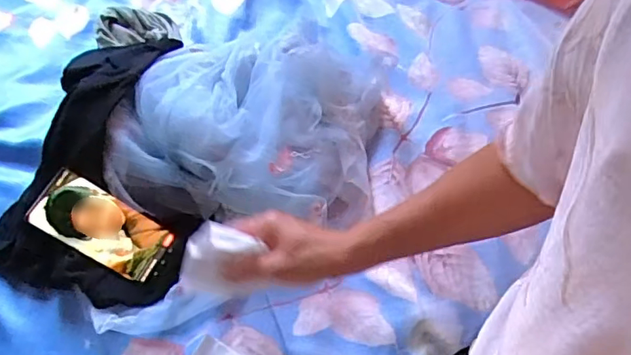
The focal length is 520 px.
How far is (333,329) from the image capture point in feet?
1.993

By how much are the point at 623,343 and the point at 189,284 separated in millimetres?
403

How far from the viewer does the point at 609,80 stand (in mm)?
221

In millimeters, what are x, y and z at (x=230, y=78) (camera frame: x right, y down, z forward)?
(-108, -126, 665)

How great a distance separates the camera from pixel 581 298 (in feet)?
0.748

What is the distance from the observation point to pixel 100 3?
0.800m

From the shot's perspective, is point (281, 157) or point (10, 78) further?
point (10, 78)

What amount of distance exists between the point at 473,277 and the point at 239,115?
345 millimetres

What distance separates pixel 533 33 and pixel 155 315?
2.214 feet

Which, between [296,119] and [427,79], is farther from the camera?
[427,79]

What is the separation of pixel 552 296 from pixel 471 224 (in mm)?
247

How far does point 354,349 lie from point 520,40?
53.2 cm

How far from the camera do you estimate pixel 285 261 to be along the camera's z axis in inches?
19.71

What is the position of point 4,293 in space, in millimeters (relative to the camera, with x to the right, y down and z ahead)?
(-355, 132, 595)

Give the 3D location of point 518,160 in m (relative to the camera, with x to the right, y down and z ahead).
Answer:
(0.171, -0.015, 0.440)

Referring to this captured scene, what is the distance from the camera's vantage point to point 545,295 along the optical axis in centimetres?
24.6

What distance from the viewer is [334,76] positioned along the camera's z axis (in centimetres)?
70.9

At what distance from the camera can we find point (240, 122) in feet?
2.022

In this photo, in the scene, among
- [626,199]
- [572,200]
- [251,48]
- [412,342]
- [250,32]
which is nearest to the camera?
[626,199]

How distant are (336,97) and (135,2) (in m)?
0.375

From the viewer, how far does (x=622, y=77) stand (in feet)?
0.697

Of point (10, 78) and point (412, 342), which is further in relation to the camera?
point (10, 78)

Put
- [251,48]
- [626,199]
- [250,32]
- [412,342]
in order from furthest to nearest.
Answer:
[250,32] > [251,48] > [412,342] > [626,199]
